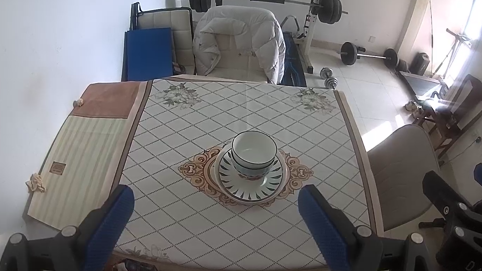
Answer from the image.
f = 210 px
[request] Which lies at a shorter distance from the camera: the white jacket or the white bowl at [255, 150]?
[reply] the white bowl
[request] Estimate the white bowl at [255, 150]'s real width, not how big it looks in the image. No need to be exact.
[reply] 11 cm
